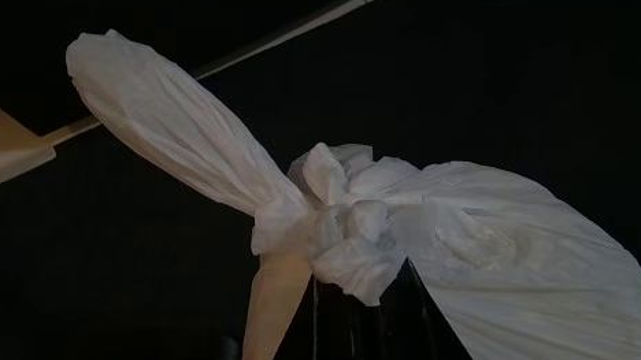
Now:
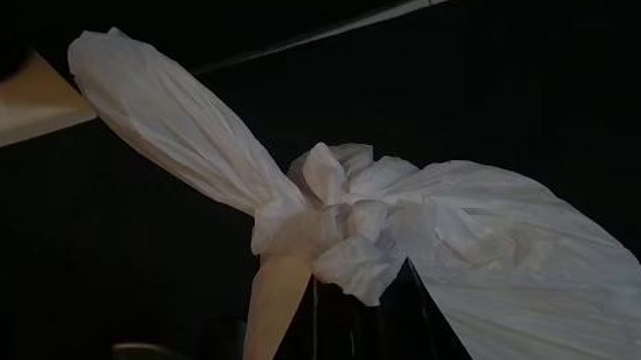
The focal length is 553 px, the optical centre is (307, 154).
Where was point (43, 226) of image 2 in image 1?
[17, 270]
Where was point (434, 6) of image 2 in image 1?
[370, 3]
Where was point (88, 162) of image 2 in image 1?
[54, 201]
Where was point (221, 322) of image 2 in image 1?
[205, 338]
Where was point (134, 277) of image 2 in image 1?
[114, 306]
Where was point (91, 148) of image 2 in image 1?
[55, 187]
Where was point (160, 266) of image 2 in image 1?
[138, 291]
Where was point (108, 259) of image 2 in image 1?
[86, 292]
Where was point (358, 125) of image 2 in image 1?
[312, 126]
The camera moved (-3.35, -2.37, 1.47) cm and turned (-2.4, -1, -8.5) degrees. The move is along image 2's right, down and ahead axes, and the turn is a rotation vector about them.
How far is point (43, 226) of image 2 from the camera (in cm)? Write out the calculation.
Same point in image 1: (17, 270)
Lens distortion: small
Corrected for the turn = (17, 270) rotated by (2.4, 1, 8.5) degrees = (19, 203)
Parallax in x = 19 - 43 = -24 px
Pixels from centre = 19 - 307 = -288 px
Depth = (focal length × move right - pixels from centre × move ahead) / parallax = (553 × (-3.35) - (-288) × 1.47) / (-24) = (-1852.55 - (-423.36)) / (-24) = -1429.19 / (-24) = 59.5 cm
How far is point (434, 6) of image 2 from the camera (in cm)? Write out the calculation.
Same point in image 1: (370, 3)
Lens distortion: small
Corrected for the turn = (370, 3) rotated by (2.4, 1, 8.5) degrees = (404, -11)
Parallax in x = 404 - 434 = -30 px
Pixels from centre = 404 - 307 = 97 px
Depth = (focal length × move right - pixels from centre × move ahead) / parallax = (553 × (-3.35) - 97 × 1.47) / (-30) = (-1852.55 - 142.59) / (-30) = -1995.14 / (-30) = 66.5 cm
